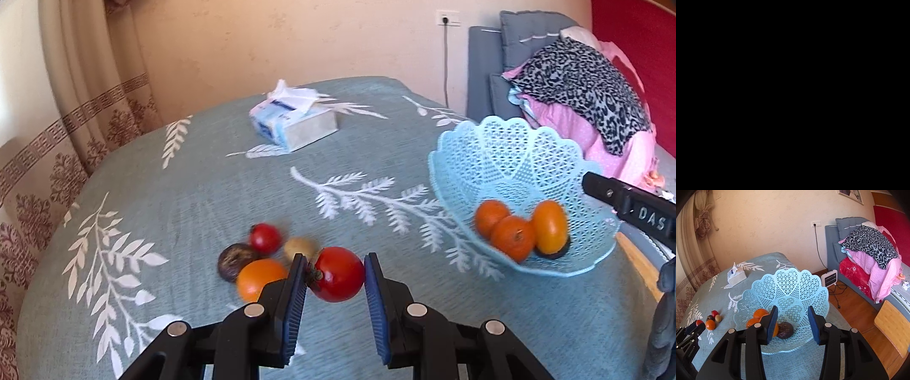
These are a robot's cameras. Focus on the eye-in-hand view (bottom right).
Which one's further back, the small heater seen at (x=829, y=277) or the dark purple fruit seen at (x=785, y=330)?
The small heater
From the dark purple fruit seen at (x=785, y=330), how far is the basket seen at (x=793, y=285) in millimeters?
133 millimetres
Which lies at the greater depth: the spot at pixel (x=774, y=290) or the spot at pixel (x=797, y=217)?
The spot at pixel (x=797, y=217)
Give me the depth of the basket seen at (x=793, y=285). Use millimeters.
254 millimetres
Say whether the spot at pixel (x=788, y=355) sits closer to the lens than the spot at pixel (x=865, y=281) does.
Yes
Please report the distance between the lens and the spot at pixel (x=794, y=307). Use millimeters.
218 millimetres
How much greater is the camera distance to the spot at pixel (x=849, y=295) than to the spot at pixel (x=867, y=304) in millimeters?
218 millimetres
